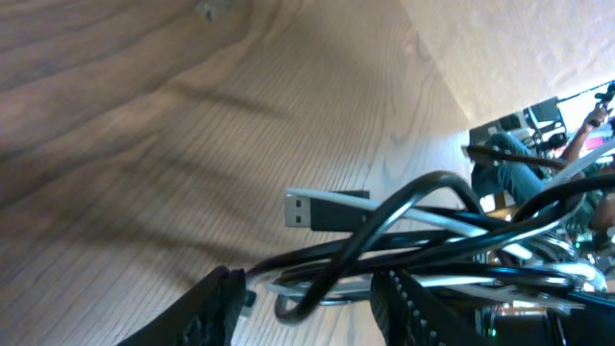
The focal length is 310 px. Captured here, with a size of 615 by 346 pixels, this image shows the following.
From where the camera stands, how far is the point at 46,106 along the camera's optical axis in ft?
0.450

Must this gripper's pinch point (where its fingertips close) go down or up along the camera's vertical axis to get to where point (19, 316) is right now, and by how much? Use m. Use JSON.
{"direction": "down", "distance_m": 0.018}

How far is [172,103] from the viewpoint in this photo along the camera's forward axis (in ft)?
0.605

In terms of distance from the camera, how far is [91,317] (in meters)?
0.127

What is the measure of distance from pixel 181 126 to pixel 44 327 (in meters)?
0.112

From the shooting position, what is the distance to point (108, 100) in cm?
15.7

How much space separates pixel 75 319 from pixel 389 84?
44.2 cm

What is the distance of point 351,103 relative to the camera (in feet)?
1.160

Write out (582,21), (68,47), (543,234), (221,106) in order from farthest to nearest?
(582,21) → (221,106) → (68,47) → (543,234)

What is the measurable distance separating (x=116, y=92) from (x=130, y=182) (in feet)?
0.160

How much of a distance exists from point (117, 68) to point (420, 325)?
184 millimetres

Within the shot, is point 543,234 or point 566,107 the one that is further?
point 566,107

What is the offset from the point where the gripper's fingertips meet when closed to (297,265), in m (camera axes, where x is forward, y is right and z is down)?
(0.012, -0.003, -0.002)

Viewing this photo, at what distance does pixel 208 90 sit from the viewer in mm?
207

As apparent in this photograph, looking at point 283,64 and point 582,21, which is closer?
point 283,64

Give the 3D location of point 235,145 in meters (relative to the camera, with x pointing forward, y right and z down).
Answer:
(0.210, -0.050, -0.019)

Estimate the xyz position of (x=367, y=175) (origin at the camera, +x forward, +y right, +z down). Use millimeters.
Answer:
(330, 61, 2)

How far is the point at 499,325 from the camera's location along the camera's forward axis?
35.2cm

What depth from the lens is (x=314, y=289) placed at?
0.302 feet

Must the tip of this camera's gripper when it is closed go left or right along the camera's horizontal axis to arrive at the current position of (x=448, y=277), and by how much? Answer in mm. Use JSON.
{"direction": "right", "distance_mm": 43}

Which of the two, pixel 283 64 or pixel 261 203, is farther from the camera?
pixel 283 64

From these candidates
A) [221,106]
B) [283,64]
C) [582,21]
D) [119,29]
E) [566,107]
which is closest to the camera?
[119,29]

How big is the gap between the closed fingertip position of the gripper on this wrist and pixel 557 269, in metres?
0.082

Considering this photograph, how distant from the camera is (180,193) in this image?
171 mm

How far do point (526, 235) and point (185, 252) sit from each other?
149mm

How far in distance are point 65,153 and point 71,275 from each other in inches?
2.08

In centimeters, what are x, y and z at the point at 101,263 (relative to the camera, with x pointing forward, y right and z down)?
(13.5, -9.1, 3.9)
